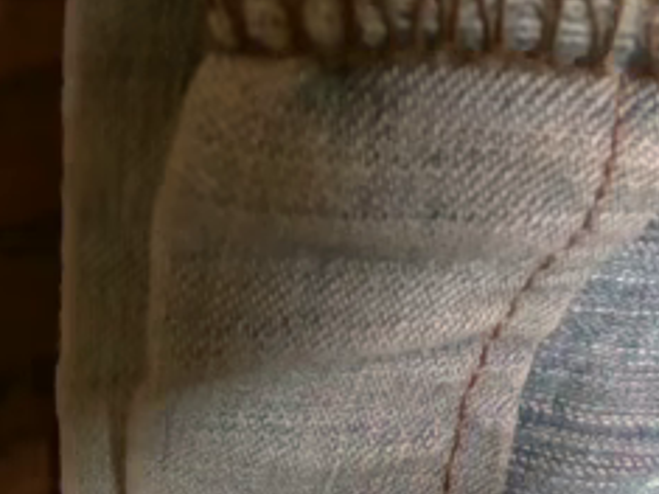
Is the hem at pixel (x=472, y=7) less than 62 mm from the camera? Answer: no
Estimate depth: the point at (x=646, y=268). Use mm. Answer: around 90 mm
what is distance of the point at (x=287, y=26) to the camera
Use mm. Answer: around 81 mm
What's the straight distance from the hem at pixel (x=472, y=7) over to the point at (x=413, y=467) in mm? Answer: around 44 mm
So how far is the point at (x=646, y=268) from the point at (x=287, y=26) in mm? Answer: around 42 mm
